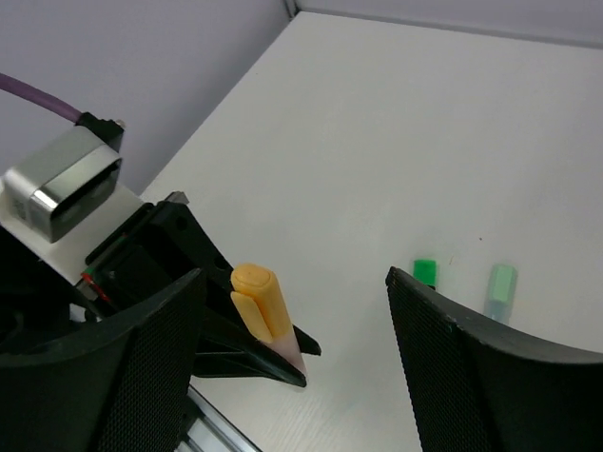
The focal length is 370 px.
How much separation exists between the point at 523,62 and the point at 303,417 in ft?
1.956

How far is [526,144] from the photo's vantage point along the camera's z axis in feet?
1.633

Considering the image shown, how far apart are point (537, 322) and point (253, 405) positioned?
1.085ft

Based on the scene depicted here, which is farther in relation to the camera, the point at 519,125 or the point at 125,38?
the point at 125,38

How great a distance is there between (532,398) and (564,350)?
0.87 inches

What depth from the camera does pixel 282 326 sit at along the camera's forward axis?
18.8 cm

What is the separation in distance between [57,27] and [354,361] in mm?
609

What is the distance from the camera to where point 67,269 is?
0.181 metres

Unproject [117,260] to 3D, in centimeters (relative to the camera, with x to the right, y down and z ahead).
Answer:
(-9.1, 1.7, 18.2)

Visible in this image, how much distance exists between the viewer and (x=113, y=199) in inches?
7.93

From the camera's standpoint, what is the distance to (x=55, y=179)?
0.148 m

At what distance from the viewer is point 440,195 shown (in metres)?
0.498

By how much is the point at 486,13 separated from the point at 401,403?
62.4 centimetres

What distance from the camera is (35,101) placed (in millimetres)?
171

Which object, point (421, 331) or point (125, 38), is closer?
point (421, 331)

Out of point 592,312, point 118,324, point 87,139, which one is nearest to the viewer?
point 118,324

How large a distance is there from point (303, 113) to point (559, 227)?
420mm

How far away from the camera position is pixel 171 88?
2.315ft

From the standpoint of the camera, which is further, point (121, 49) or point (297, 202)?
point (121, 49)

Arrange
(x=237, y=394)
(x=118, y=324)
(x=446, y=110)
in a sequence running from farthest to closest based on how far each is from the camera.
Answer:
(x=446, y=110), (x=237, y=394), (x=118, y=324)

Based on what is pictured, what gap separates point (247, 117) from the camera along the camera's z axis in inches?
27.14

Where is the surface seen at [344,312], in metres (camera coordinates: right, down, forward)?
(0.054, 0.107, 0.460)

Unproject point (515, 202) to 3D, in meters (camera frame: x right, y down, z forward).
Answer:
(0.268, -0.030, 0.464)
